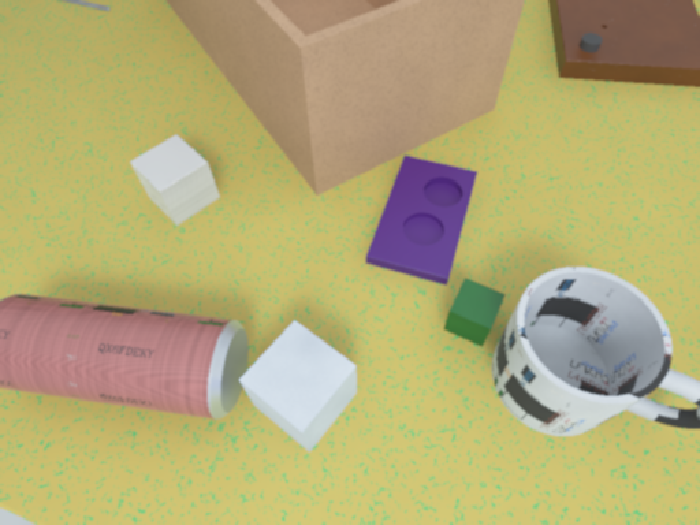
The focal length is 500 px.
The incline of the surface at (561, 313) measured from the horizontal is 88 degrees.
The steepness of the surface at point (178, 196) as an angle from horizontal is 90 degrees.
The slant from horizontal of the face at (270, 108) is 90 degrees.
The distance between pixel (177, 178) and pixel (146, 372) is 14 cm.
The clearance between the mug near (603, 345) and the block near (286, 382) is 8 cm.
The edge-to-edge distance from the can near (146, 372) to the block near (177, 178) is 8 cm.
